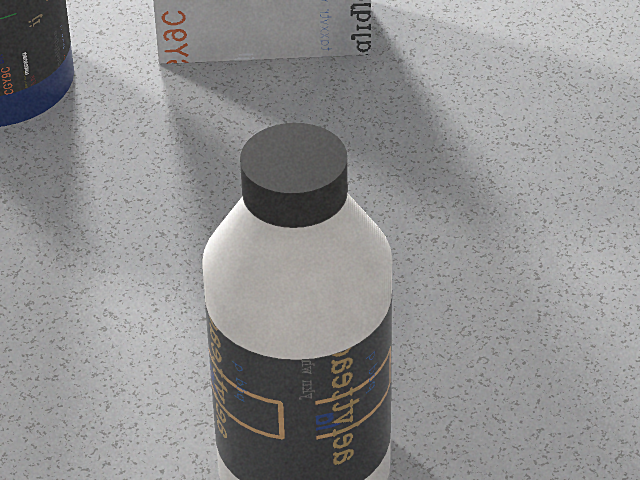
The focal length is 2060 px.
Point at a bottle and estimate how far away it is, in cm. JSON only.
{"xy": [299, 318], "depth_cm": 58.0}
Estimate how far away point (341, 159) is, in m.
0.57
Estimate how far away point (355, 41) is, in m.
0.81
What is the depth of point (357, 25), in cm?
80.5
